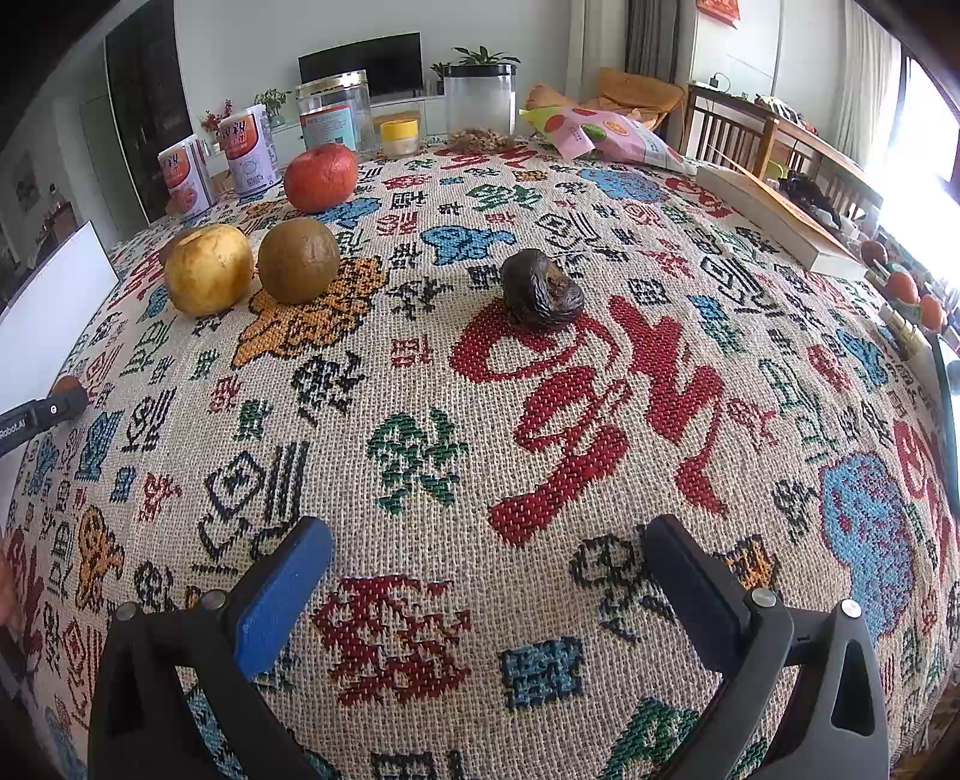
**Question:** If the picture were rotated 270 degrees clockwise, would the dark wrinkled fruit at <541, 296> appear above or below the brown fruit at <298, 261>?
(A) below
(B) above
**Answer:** (B) above

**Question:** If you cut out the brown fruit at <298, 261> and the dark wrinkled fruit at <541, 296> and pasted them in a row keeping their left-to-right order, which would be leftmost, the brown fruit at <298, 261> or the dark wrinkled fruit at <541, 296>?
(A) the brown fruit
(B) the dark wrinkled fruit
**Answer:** (A) the brown fruit

